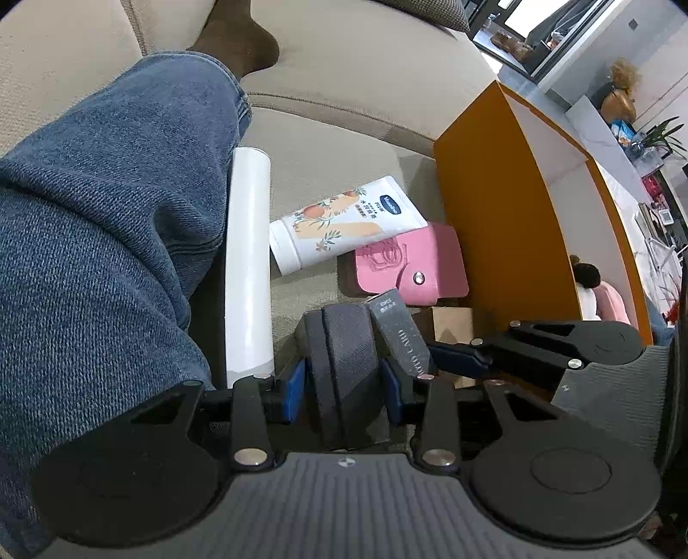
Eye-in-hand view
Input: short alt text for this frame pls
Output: Gripper holding dark grey object above a cluttered sofa
Input: At what distance from the camera does the spot at pixel <141, 383> appear in cm? Number only.
Output: 8.4
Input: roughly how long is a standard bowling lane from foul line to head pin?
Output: It's about 18.3 metres, or 60 feet.
Input: Estimate the true distance between the spot at pixel <345, 232> and the dark grey case at <345, 361>. Use cm. Number only.
Output: 9.7
Input: From where this photo was taken, how far away is the dark grey case at <345, 361> in cm? Number only.
Output: 13.4
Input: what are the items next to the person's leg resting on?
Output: They're on a beige upholstered sofa.
Input: Find how much deeper the spot at pixel <181, 55> is than the spot at pixel <228, 335> in this image. Use cm. Number only.
Output: 3.4
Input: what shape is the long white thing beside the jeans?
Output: It's a long, straight cylinder.
